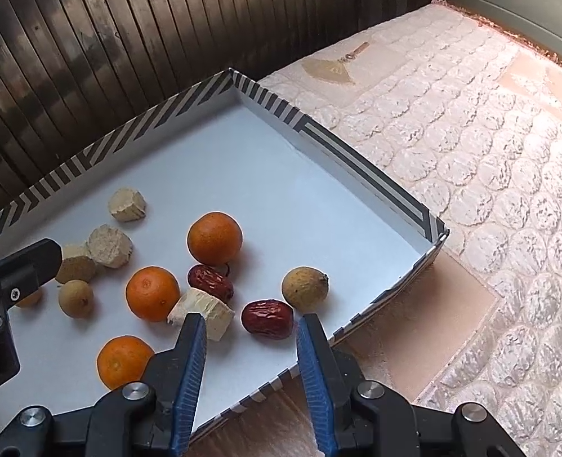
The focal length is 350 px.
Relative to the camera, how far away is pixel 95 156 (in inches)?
9.86

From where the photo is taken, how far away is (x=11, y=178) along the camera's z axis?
11.30 inches

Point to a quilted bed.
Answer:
(525,231)

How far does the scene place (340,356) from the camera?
0.10 m

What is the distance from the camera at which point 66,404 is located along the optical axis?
0.17m

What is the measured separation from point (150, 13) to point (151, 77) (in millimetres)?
80

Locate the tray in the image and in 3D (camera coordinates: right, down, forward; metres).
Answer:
[378, 181], at (0.060, -0.029, 0.206)

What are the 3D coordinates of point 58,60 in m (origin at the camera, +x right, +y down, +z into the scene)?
(-0.218, -0.173, 0.266)

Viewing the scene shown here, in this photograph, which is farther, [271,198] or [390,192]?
[271,198]

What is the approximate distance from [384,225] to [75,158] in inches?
9.39

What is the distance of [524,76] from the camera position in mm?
321

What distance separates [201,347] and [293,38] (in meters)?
0.51

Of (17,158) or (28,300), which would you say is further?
(17,158)

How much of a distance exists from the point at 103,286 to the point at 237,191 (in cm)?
11.6

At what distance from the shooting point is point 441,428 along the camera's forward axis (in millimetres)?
68

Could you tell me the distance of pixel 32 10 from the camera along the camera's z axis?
0.702ft

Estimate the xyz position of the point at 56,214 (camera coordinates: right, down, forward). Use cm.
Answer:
(-19.1, -1.3, 25.2)

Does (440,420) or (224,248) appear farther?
(224,248)

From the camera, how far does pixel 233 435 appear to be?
0.515 feet
